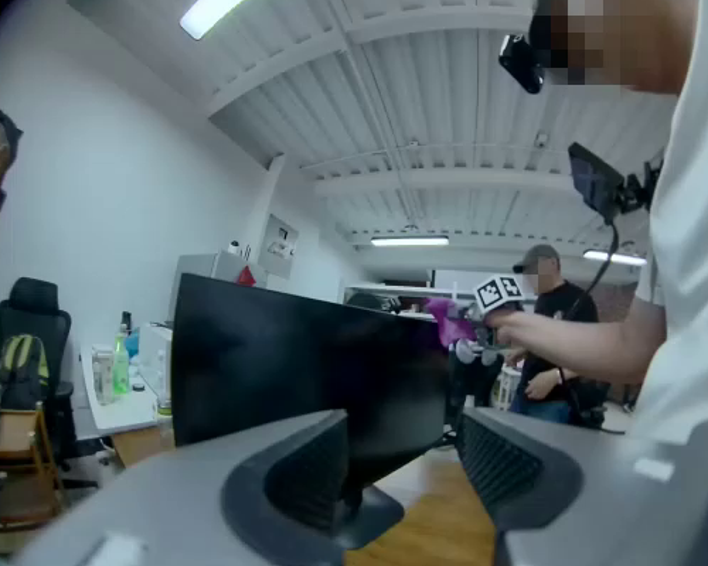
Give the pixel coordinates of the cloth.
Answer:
[446,321]

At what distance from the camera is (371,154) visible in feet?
6.75

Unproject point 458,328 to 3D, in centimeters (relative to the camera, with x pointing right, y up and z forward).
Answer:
(25.3, -11.1, 47.3)

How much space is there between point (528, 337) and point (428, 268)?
11.585 feet

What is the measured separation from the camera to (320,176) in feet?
8.39

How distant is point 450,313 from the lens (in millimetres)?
495

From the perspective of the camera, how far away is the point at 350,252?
4.00 m

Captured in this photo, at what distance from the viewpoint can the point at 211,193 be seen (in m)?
1.70

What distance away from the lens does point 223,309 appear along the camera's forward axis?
0.750ft

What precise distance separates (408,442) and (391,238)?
279.8cm

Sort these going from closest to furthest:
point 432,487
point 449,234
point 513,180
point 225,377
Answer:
1. point 225,377
2. point 432,487
3. point 513,180
4. point 449,234

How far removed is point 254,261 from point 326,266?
146.1 cm

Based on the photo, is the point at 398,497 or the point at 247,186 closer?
the point at 398,497

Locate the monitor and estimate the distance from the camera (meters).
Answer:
(300, 364), 0.274 meters

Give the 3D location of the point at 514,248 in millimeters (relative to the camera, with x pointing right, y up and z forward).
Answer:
(2469, 612, 2767)

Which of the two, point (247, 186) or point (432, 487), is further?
point (247, 186)

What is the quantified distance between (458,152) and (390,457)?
2314 millimetres

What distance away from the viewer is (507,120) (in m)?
1.23

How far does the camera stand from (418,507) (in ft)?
1.00
